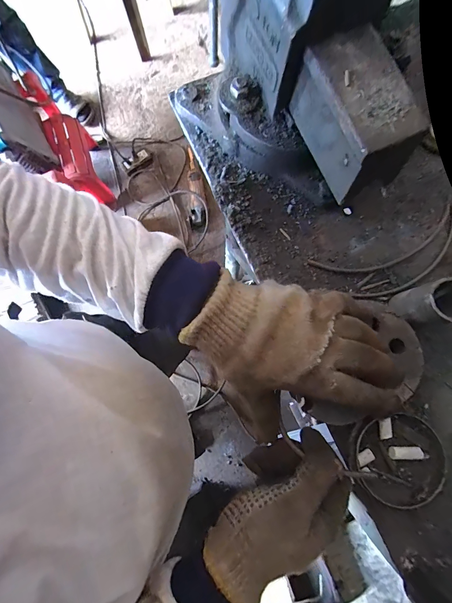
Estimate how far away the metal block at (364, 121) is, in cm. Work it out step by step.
Edge pixels: (314, 46), (380, 169)
Actual span ≈ 12.6 cm
Span in the image = sqrt((380 - 314)^2 + (169 - 46)^2) = 140 px
Focal length ≈ 310 px
Depth = focal length * actual span / span in the image = 310 * 12.6 / 140 = 27.9 cm
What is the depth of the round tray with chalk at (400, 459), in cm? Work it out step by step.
Edge pixels: (401, 412), (401, 510)
Actual span ≈ 10.1 cm
Span in the image = 510 - 412 = 98 px
Depth = focal length * actual span / span in the image = 310 * 10.1 / 98 = 31.9 cm
